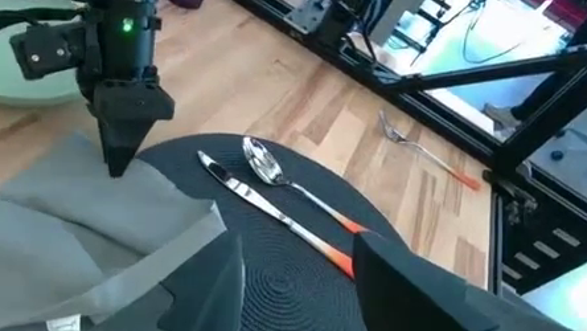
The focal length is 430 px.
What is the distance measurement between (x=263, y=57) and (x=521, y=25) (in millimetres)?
2973

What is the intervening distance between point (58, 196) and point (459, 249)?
19.46 inches

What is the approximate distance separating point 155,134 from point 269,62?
0.878 ft

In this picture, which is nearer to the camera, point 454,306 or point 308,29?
point 454,306

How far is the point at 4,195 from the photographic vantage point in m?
0.349

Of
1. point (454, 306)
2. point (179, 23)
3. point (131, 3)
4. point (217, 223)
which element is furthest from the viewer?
point (179, 23)

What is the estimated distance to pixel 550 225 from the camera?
0.794 m

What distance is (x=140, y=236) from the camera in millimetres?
381

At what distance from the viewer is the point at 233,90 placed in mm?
592

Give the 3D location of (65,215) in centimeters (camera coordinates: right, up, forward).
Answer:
(-20.2, -4.4, 36.3)

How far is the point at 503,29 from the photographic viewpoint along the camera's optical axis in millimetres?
3066

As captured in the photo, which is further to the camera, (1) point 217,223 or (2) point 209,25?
(2) point 209,25

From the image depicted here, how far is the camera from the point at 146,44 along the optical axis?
0.352 metres

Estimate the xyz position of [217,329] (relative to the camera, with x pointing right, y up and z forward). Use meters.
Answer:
(-0.013, -0.027, 0.070)

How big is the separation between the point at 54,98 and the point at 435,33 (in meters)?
2.730

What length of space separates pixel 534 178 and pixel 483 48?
2.447 metres

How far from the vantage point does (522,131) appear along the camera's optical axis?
73.0cm

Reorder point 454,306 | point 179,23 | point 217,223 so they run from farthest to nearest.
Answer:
1. point 179,23
2. point 217,223
3. point 454,306

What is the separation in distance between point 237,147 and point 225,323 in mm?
448

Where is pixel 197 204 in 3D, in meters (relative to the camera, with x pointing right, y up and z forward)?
(-0.099, -0.040, 0.434)

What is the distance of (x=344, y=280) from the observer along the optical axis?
18.07 inches

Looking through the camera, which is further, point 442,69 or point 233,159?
point 442,69

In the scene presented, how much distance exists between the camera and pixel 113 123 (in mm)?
313
